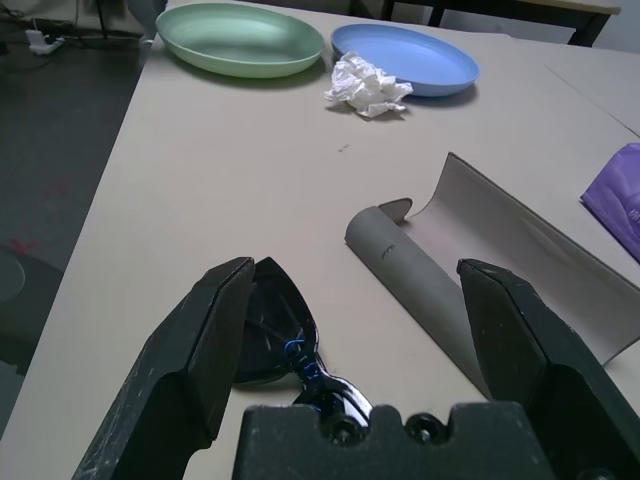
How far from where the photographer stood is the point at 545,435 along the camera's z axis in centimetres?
8.1

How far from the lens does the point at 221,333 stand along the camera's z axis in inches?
3.82

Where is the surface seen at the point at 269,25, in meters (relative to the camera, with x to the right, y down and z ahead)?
(-0.062, -0.294, 0.538)

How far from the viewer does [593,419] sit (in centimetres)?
7.0

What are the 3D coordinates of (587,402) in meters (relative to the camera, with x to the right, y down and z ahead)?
(0.049, 0.029, 0.071)

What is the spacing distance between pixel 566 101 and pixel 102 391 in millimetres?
635

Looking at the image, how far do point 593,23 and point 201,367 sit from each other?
1.609 m

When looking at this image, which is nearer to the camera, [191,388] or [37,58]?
[191,388]

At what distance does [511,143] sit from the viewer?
42.3cm

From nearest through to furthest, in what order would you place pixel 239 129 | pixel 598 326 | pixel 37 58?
pixel 598 326
pixel 239 129
pixel 37 58

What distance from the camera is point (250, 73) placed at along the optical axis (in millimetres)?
405

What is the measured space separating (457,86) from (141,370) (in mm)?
461

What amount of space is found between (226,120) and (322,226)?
148 millimetres

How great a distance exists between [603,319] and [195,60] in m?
0.406

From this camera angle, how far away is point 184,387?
0.079 meters

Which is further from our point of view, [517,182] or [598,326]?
[517,182]

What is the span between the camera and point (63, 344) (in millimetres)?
185

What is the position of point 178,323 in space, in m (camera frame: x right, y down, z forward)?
(-0.031, 0.019, 0.089)

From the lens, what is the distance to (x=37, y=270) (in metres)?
0.366

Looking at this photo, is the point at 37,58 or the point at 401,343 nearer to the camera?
the point at 401,343

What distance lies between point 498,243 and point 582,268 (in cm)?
5.3

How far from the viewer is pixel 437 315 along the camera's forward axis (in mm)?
222

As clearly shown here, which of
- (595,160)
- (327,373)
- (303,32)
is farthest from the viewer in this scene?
(303,32)
